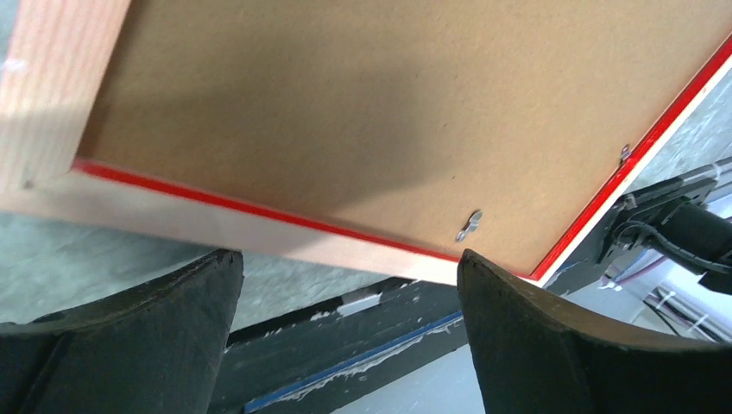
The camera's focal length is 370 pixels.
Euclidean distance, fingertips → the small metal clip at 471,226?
0.101 metres
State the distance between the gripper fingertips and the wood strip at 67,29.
0.107 metres
